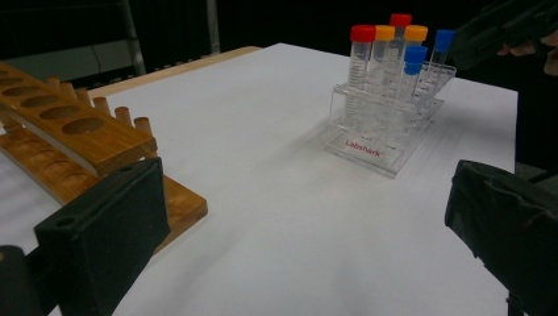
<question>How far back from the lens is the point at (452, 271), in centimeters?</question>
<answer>19.3 cm</answer>
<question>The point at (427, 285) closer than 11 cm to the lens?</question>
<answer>nope</answer>
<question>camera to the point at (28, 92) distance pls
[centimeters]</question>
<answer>21.9 cm</answer>
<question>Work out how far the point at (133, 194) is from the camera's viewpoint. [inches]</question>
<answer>2.8 in</answer>
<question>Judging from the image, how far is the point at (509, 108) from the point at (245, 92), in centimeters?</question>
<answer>40.0 cm</answer>
